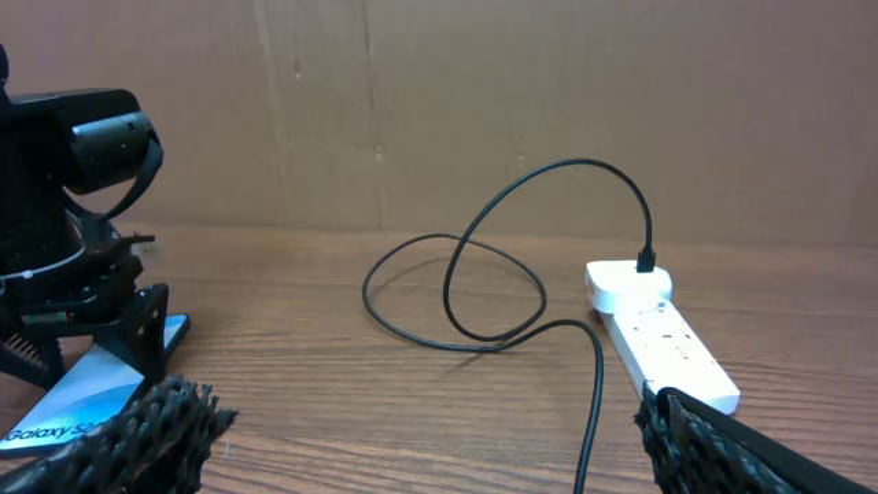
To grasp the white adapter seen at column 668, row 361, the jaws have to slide right.
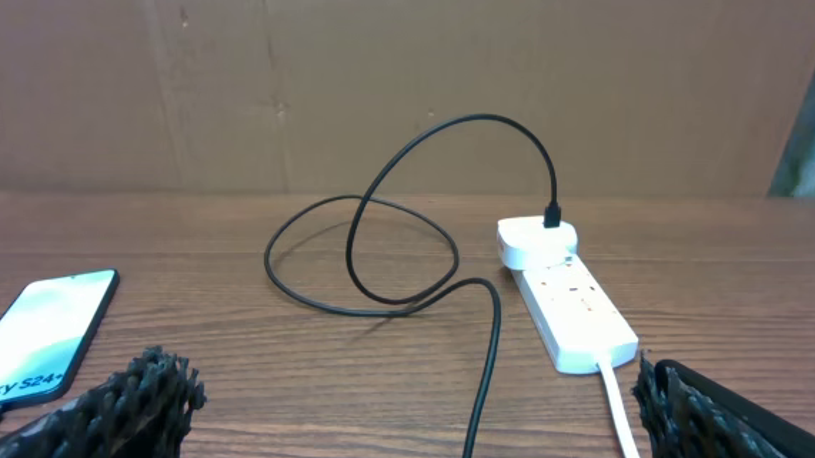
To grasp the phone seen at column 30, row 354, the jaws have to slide left.
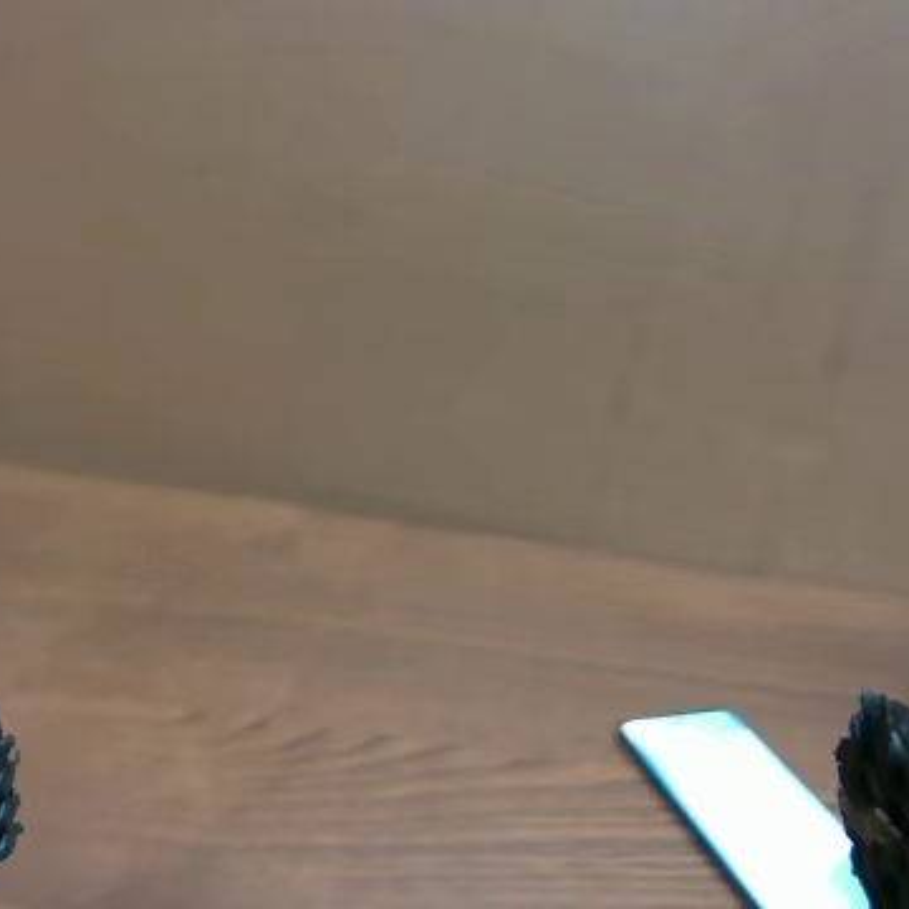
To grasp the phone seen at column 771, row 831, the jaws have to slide right.
